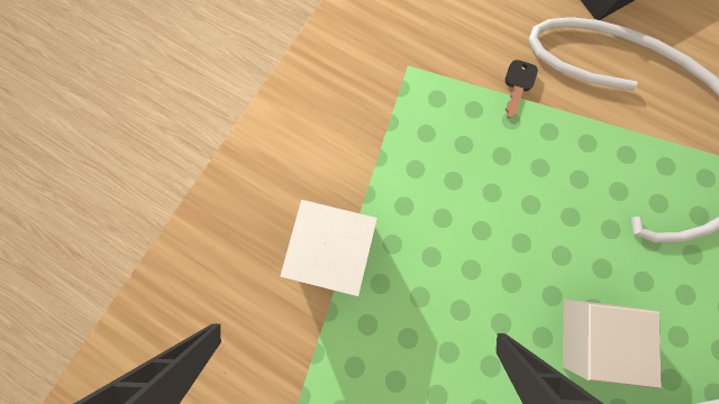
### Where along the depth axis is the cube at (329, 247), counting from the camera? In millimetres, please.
Approx. 183 mm.

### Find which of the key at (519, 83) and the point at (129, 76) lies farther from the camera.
The point at (129, 76).

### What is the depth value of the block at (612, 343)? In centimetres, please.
Approx. 18.7 cm.

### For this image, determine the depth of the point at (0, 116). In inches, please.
Approx. 44.5 in.

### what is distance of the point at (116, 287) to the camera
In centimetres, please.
Approx. 103.9 cm.

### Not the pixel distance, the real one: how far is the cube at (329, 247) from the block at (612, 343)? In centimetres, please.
Approx. 15.5 cm.

